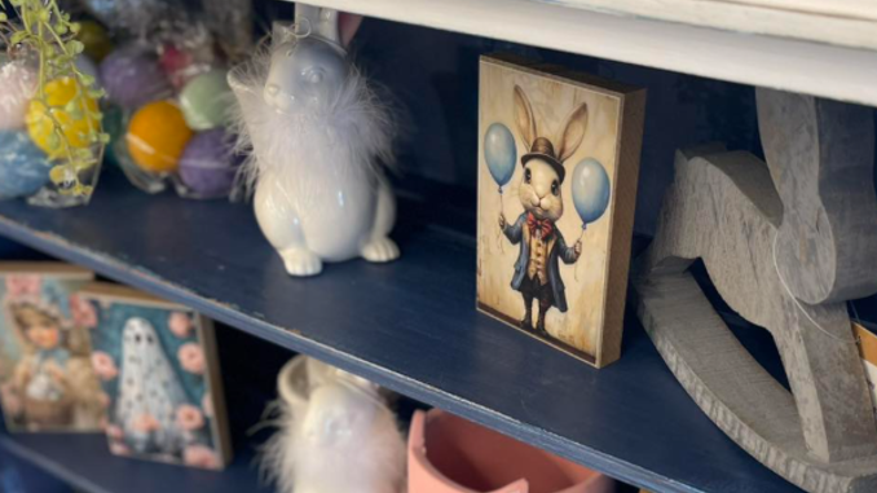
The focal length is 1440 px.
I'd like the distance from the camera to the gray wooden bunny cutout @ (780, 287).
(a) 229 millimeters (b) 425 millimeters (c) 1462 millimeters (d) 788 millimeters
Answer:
d
